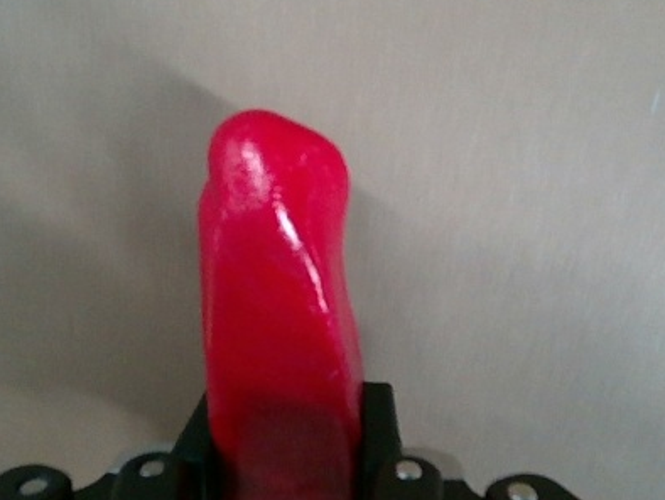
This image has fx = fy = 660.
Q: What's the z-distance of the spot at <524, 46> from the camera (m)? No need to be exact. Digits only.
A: 0.16
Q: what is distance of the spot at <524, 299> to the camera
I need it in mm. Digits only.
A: 172
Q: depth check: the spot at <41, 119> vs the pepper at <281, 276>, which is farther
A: spot at <41, 119>
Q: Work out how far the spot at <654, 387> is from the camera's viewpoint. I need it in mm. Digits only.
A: 180
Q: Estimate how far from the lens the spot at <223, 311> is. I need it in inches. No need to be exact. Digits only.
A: 5
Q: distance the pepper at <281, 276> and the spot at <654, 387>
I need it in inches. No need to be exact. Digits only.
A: 5
